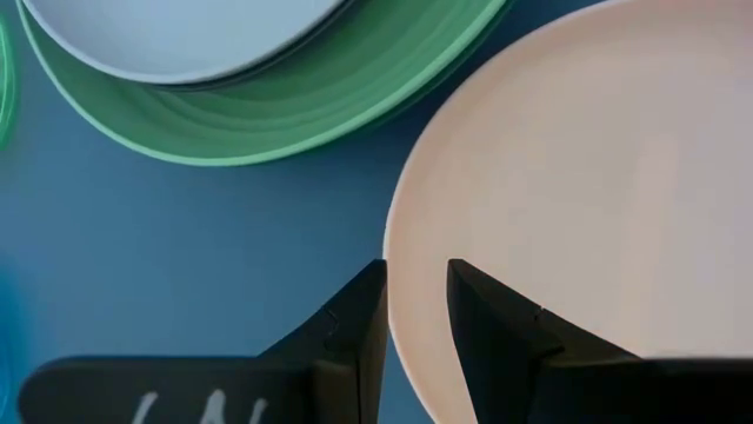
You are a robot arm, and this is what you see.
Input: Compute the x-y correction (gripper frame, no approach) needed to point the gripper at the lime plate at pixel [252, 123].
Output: 6.4 cm left and 3.7 cm up
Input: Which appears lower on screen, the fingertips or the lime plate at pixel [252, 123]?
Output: the fingertips
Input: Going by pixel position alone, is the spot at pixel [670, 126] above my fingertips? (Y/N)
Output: Y
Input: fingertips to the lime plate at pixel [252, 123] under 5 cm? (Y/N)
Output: N
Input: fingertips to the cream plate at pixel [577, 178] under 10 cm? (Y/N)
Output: Y
